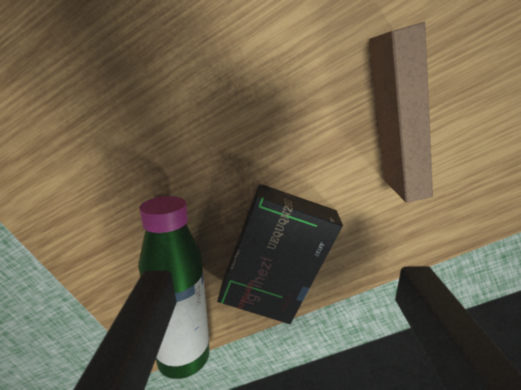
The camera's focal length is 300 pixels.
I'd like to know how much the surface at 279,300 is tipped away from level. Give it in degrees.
0
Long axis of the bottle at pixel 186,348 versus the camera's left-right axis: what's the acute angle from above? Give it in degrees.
90
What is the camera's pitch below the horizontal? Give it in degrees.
67
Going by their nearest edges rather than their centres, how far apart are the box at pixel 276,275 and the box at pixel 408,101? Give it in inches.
1.5
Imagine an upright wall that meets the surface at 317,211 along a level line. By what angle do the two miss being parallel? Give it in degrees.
0
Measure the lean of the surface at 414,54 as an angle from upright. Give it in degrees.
90
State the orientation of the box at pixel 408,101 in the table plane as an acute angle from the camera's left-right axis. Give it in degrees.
75
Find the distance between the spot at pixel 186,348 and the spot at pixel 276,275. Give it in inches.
3.5
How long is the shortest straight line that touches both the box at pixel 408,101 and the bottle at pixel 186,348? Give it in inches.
5.3
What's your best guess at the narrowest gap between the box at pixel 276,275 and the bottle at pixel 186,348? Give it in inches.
0.4
